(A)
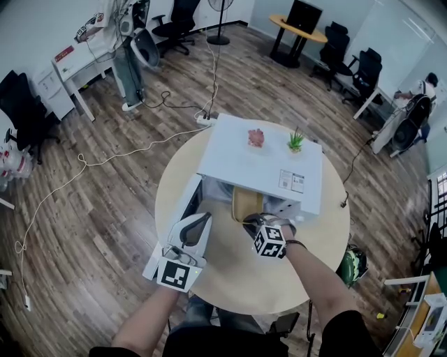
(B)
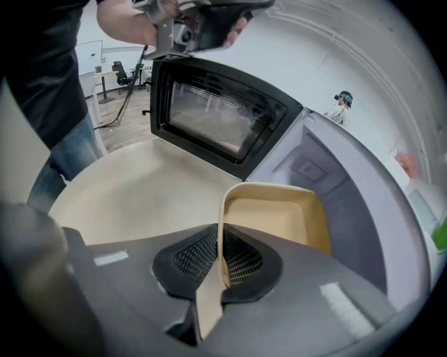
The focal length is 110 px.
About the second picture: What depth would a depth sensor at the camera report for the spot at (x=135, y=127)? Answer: The depth at the spot at (x=135, y=127) is 1.48 m.
